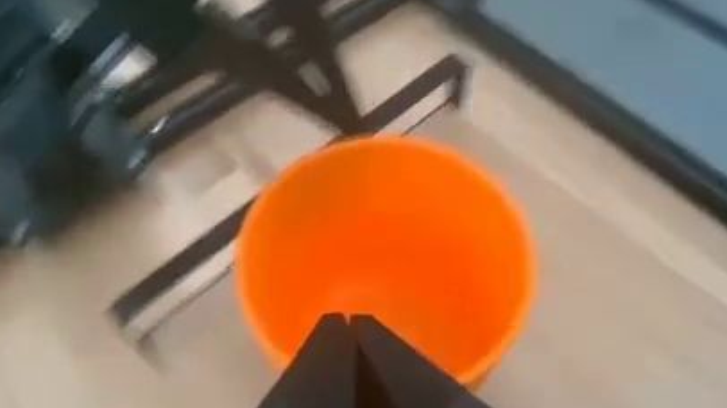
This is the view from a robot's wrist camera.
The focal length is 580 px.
The front-to-back separation from the spot at pixel 34,319 back to the spot at pixel 113,122 is 6.5 cm.
Looking at the spot at pixel 17,22 and the spot at pixel 665,77, what sits nearer the lens is the spot at pixel 17,22.
The distance from the camera to the spot at pixel 190,267 is 23.9 cm.
distance from the spot at pixel 190,267 to the spot at pixel 113,122 is roughly 29.1 cm
Seen from the camera, the spot at pixel 20,22 lies at a depth of 35.1 cm.
The estimated distance from the spot at pixel 17,22 to the spot at pixel 665,77 is 185.1 cm.
In this image, the depth of the spot at pixel 194,147 is roughly 50.0 cm.
